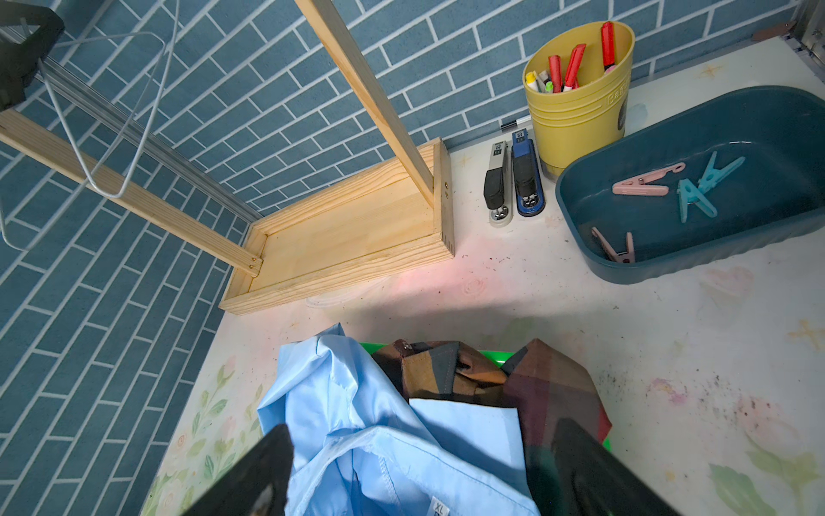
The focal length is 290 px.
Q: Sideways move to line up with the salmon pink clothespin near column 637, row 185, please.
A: Right by 28.9 centimeters.
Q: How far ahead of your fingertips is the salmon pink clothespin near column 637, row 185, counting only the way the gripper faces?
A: Roughly 32.9 centimeters.
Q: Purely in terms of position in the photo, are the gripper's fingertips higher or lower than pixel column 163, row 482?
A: Higher.
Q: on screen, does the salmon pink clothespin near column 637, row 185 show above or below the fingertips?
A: Above.
